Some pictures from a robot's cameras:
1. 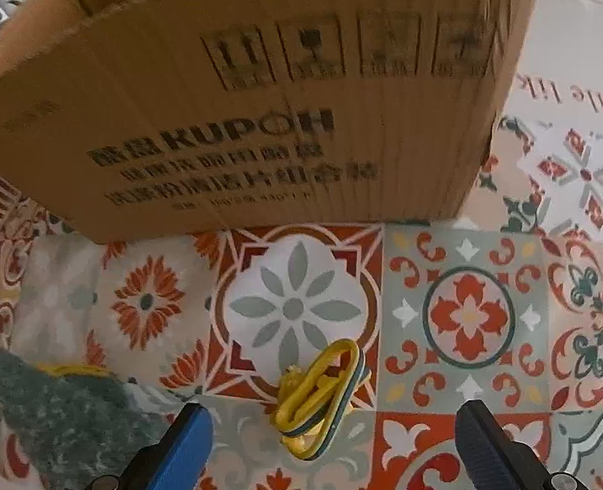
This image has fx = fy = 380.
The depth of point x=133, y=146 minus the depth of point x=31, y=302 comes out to -9.9 centimetres.
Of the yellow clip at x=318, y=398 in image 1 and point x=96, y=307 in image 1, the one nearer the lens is the yellow clip at x=318, y=398 in image 1.
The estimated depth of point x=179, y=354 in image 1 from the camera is 19.7 centimetres.
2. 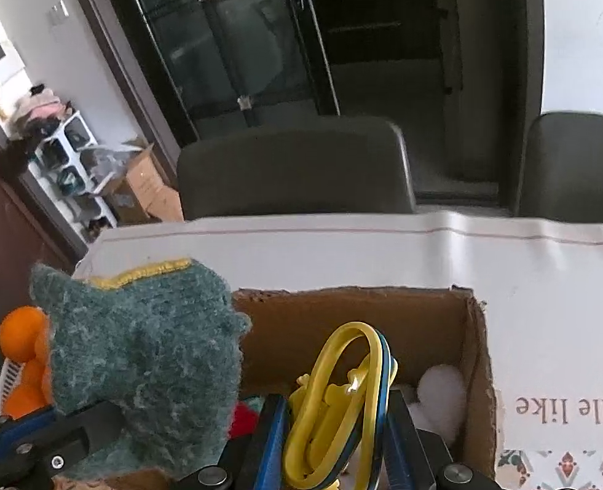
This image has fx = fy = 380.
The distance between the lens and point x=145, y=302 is 14.5 centimetres.
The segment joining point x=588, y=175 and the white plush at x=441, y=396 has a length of 40.4 centimetres.
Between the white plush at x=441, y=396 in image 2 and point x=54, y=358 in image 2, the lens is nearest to point x=54, y=358 in image 2.
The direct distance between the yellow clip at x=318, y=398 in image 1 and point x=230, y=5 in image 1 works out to 15.2 centimetres.
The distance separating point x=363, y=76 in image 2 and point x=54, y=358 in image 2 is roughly 301.3 centimetres.
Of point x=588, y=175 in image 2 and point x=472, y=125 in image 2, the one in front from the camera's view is point x=588, y=175 in image 2.
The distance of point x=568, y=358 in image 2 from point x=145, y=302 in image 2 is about 36.3 centimetres.
